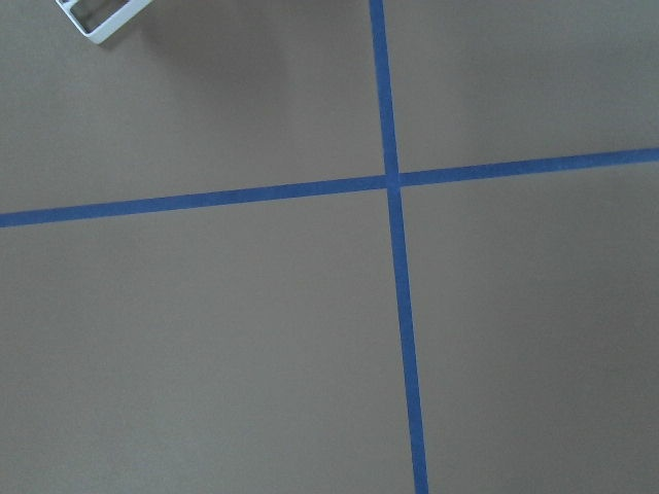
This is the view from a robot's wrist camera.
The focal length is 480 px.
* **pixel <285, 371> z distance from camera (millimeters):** 356
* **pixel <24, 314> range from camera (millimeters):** 359
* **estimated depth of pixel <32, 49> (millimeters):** 349
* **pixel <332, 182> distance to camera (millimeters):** 348
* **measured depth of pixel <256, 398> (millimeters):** 357
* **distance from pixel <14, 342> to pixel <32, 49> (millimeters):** 218
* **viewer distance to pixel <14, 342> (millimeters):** 360
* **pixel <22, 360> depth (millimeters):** 360
